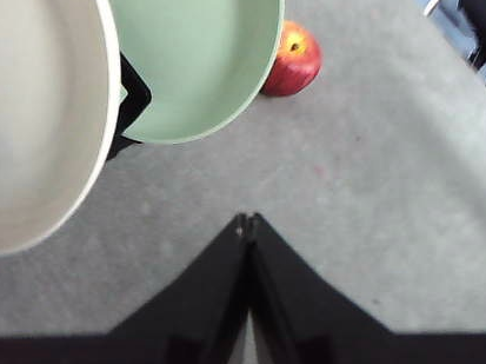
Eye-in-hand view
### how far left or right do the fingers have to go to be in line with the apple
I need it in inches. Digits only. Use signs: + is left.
-1.9

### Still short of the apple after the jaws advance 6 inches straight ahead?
Yes

